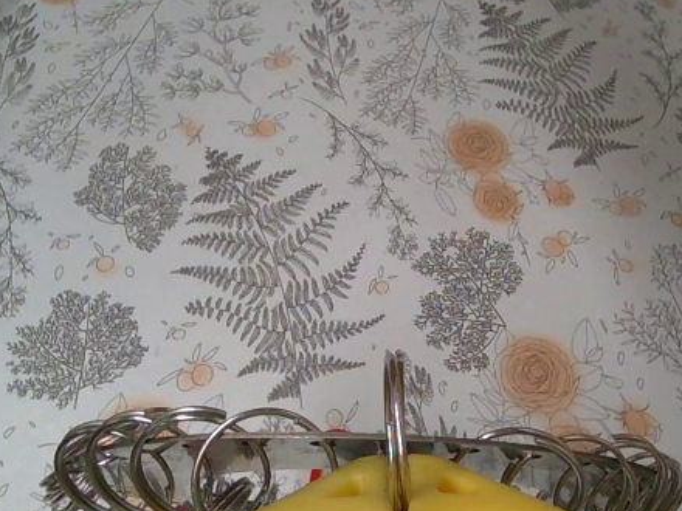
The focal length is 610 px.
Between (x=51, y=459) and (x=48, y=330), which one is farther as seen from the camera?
(x=48, y=330)

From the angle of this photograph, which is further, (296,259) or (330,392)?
(296,259)

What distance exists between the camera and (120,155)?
1.178 feet

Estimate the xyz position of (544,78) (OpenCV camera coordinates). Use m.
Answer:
(0.139, -0.121, 0.403)

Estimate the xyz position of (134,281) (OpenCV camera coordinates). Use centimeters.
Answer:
(-10.6, 1.3, 32.0)

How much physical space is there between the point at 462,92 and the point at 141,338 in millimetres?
248

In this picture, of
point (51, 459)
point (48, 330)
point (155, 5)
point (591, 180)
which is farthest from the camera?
point (155, 5)

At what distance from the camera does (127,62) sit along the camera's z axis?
39.5 cm

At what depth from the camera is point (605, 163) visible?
36.9cm

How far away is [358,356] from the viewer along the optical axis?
0.992ft

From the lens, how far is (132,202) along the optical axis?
1.127 ft

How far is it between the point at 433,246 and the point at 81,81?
0.24 meters

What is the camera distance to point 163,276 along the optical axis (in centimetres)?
32.1

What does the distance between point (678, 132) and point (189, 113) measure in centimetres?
31.6

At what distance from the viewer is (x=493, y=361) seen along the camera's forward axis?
303 millimetres

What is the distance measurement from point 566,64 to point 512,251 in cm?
16.4

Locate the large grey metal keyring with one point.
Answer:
[309, 432]

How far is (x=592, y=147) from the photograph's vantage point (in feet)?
1.23
